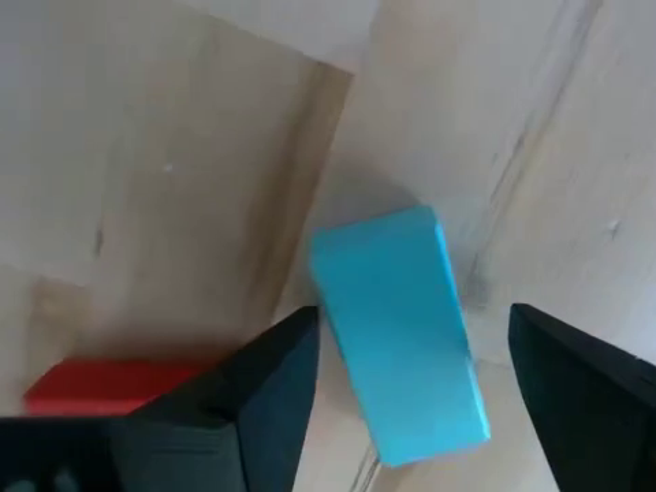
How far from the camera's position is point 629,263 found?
0.340ft

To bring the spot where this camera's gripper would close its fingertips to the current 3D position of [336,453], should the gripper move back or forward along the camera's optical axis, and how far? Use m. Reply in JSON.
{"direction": "forward", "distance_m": 0.019}

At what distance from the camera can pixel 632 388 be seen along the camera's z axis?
60 millimetres

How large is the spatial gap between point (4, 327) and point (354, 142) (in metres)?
0.10

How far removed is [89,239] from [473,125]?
0.09 metres

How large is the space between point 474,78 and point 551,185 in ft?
0.10

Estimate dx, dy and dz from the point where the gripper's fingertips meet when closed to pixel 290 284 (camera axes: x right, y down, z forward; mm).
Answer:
(-32, -9, 2)

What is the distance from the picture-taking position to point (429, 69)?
0.09 metres

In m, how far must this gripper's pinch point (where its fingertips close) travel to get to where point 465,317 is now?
0.01

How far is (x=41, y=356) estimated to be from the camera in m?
0.12

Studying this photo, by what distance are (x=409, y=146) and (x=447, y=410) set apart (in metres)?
0.06

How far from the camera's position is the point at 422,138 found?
0.10 meters

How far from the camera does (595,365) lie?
68 millimetres

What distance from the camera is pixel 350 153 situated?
3.85 inches

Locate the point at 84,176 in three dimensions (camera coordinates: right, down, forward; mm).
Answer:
(-52, -15, 102)

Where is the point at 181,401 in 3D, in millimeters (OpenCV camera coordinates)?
(-21, 22, 65)

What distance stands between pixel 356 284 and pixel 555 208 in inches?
2.02

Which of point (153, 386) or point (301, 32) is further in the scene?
point (153, 386)

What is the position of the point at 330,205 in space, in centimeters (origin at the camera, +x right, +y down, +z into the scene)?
(0.1, -0.9, 10.2)

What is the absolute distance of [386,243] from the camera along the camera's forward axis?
91mm

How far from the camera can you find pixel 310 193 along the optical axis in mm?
101

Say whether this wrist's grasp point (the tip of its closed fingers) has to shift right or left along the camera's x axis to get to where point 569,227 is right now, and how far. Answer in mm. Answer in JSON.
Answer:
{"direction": "right", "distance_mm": 35}

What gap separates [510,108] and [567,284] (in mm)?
47
